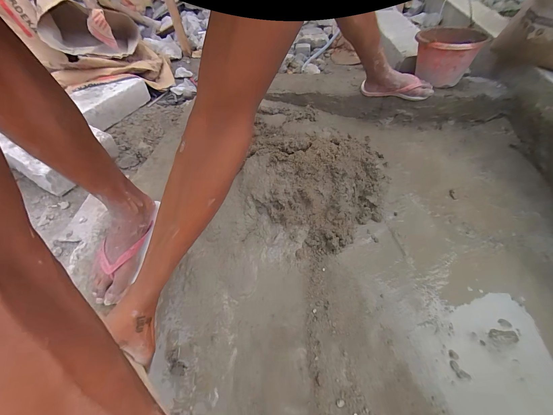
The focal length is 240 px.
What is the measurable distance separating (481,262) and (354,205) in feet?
1.084

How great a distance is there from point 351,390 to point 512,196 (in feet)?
2.442

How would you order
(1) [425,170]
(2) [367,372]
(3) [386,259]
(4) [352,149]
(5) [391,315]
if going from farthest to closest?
(1) [425,170] > (4) [352,149] > (3) [386,259] > (5) [391,315] > (2) [367,372]

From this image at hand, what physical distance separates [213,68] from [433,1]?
209.1 cm

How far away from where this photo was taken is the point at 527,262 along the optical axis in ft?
1.960

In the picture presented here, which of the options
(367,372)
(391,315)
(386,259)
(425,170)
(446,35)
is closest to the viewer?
(367,372)

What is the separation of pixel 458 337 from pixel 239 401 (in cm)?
46.1

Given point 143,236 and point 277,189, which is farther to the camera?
point 277,189

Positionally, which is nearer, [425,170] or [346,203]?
[346,203]

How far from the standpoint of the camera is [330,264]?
63.1cm

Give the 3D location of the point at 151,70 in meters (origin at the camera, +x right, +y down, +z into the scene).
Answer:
(-0.588, -0.643, 1.148)

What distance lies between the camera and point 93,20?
103.5 centimetres

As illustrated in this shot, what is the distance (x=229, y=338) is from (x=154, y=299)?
0.239 meters

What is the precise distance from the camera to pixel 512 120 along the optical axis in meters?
0.836

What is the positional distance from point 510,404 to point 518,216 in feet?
1.593

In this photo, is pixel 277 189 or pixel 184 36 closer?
pixel 277 189

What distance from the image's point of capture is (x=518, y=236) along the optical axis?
63.7 cm

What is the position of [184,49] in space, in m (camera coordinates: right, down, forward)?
(-0.521, -0.896, 1.390)

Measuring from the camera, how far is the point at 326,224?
664 millimetres

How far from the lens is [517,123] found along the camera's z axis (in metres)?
0.818

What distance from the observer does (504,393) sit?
44.9 centimetres

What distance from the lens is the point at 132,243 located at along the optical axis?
49.7 centimetres

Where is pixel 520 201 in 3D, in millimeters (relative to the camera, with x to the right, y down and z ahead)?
(733, -18, 734)
